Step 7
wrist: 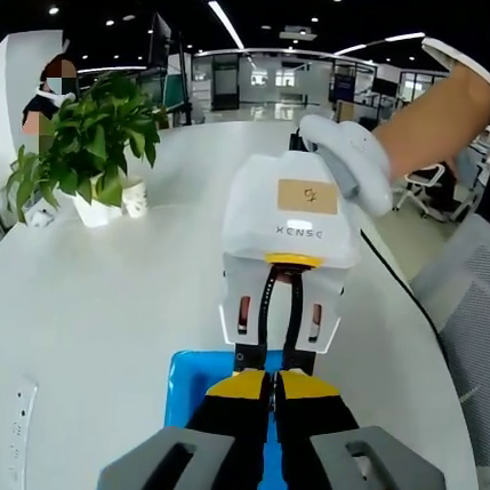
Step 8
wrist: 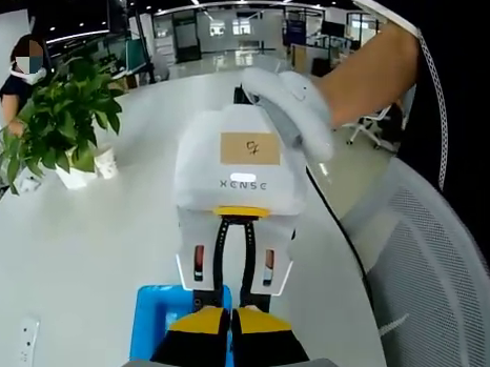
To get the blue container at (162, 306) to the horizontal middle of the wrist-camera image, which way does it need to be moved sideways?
right

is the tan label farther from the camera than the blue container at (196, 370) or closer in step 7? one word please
closer

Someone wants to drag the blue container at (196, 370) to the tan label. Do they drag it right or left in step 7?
right

